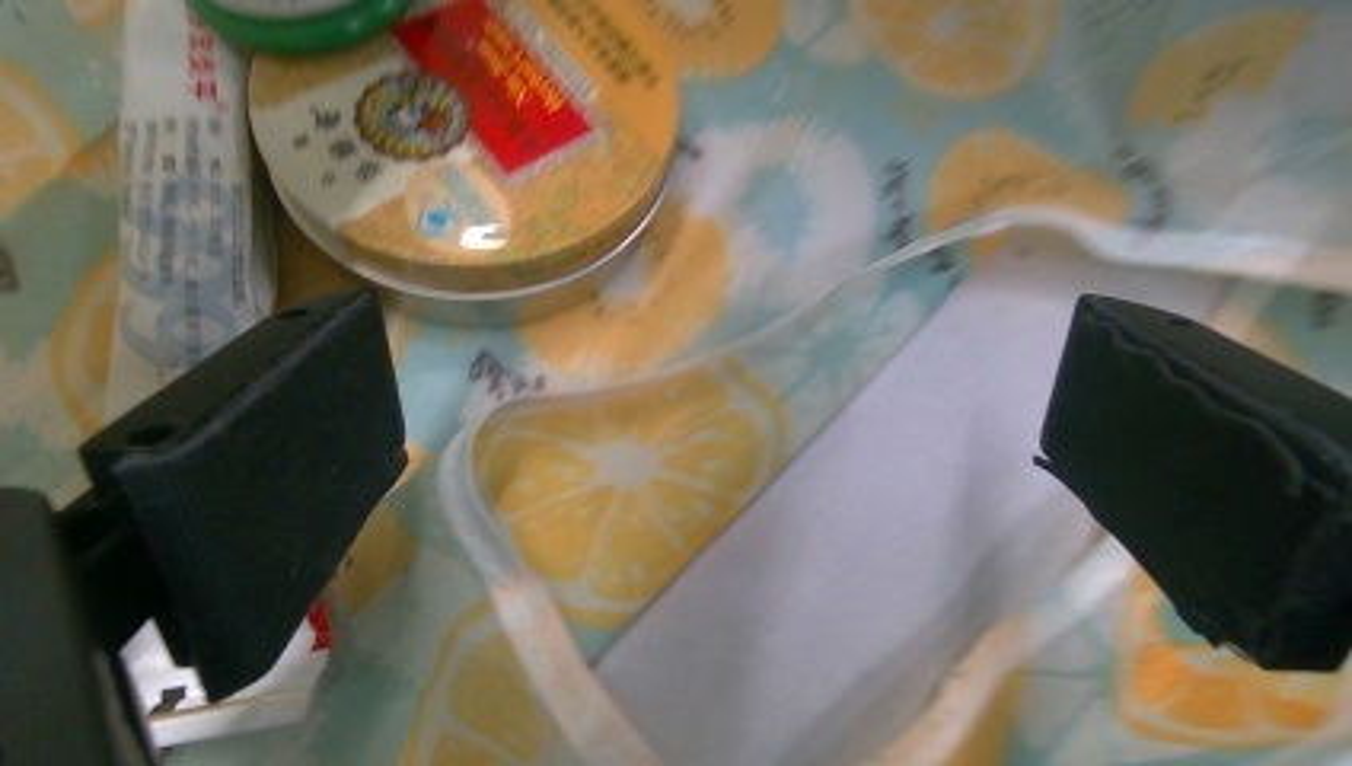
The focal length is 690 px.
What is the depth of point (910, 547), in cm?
12.4
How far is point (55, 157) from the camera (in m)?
0.123
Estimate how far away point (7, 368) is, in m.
0.109
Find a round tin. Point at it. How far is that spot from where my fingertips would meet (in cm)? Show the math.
Where the fingertips would meet: at (706, 352), depth ~ 10.8 cm
Round tin: at (463, 151), depth ~ 11.2 cm
Ahead = object depth - fingertip depth = 11.2 - 10.8 = 0.4 cm
Right of the fingertips ~ -3.9 cm
Down from the fingertips ~ -3.3 cm
Straight-line distance = sqrt(ahead**2 + right**2 + down**2) = sqrt(0.4**2 + (-3.9)**2 + (-3.3)**2) = 5.1 cm
